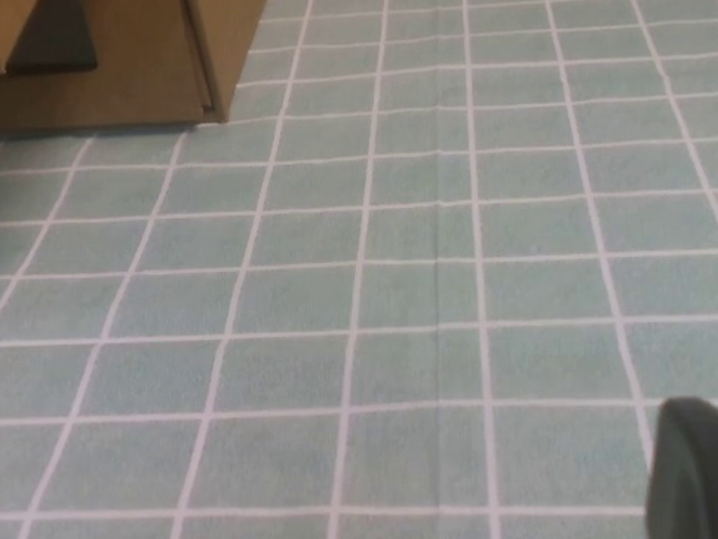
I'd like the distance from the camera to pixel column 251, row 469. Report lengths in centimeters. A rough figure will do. 29 cm.
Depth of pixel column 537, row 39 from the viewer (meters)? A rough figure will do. 0.51 m.
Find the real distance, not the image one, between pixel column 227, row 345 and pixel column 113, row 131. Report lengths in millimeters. 187 mm.
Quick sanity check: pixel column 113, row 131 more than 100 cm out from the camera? No.
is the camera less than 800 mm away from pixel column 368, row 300 Yes.
